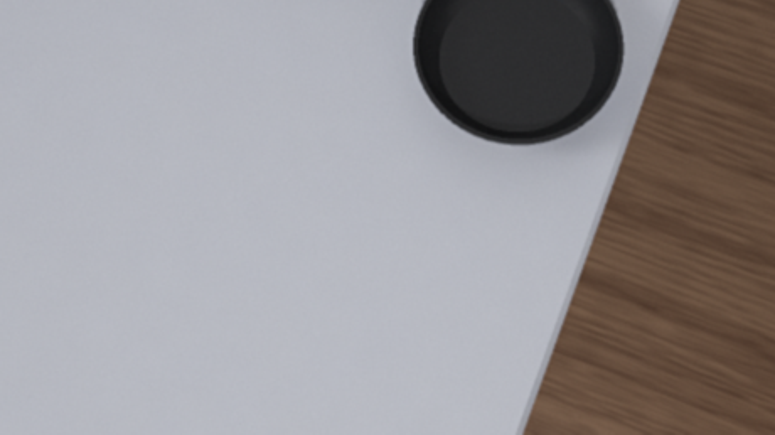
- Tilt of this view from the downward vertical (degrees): 15
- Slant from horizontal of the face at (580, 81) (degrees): 1
